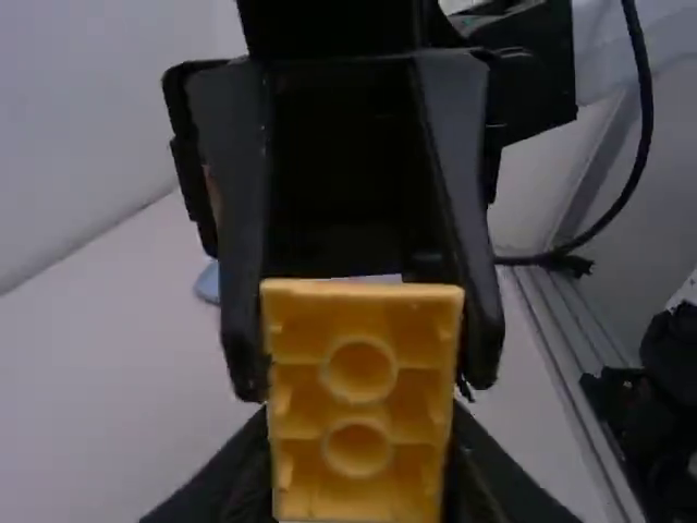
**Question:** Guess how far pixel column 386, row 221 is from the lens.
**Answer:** Maybe 14.1 centimeters.

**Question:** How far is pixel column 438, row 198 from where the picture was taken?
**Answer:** About 8.1 centimeters from the camera.

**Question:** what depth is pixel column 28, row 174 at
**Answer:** Roughly 49.3 centimeters from the viewpoint.

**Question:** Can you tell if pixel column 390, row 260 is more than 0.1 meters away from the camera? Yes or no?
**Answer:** Yes.

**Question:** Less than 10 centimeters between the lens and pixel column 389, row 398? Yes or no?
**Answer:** Yes.

